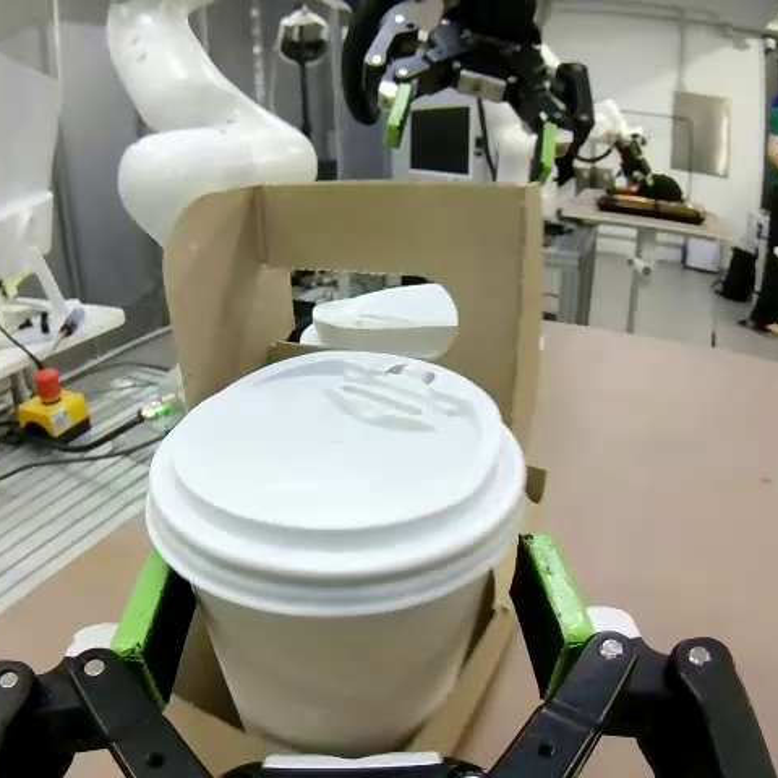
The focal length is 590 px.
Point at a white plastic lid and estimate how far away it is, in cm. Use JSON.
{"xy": [347, 482], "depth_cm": 9.7}
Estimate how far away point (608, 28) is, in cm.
453.5
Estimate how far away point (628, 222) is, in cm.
154.6
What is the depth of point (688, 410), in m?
0.486
